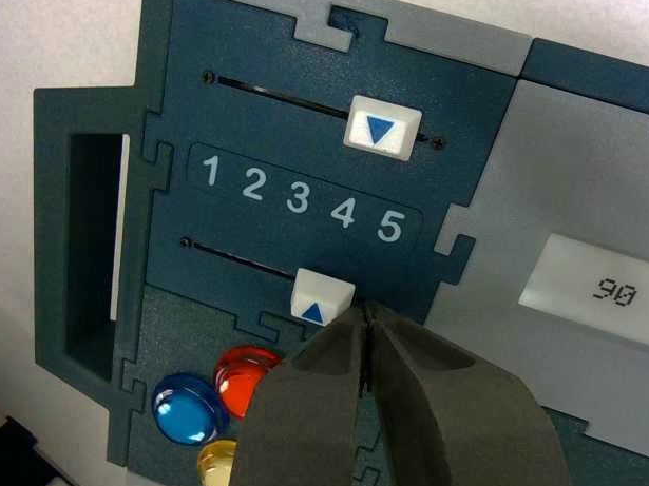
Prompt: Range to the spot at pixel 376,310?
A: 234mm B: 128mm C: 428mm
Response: B

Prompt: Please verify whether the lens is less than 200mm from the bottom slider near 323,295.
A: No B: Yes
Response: B

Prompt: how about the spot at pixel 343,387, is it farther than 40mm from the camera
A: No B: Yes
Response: B

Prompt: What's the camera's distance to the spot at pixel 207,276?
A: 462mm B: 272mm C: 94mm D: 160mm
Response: D

